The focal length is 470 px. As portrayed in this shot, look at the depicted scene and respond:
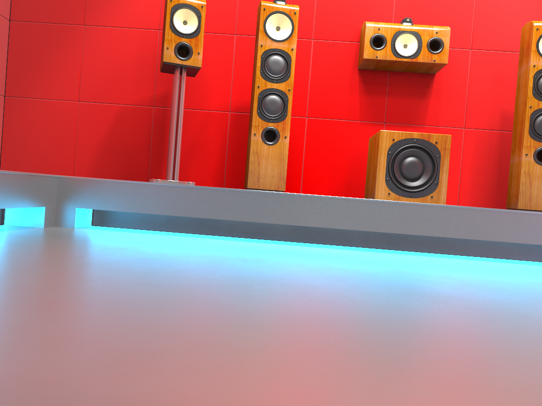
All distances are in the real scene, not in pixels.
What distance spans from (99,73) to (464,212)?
7.82 ft

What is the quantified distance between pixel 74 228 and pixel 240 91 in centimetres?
136

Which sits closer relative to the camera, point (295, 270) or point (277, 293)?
point (277, 293)

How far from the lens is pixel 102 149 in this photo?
3081mm

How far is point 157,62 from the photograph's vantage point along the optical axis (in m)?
3.05

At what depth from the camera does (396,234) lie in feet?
7.94

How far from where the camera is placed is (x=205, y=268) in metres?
1.42

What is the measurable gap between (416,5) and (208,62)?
137cm

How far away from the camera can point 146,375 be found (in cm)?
59

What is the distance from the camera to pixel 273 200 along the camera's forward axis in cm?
224

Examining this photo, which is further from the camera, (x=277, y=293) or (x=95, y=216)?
(x=95, y=216)

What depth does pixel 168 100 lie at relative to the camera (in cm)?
305

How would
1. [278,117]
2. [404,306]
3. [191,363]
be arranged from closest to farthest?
1. [191,363]
2. [404,306]
3. [278,117]

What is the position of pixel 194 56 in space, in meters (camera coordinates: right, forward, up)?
(-0.41, 2.51, 0.78)

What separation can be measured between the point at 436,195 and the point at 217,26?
175cm

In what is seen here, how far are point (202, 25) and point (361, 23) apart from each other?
1.07m

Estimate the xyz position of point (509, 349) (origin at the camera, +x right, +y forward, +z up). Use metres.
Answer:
(0.42, 0.82, -0.26)

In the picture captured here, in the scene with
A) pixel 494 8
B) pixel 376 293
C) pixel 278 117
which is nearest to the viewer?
pixel 376 293

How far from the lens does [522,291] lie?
4.75ft

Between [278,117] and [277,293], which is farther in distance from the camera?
[278,117]

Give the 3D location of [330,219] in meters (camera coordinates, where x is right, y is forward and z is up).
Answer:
(0.28, 2.23, -0.08)

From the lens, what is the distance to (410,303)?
3.75 ft

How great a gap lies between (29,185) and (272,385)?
1829mm
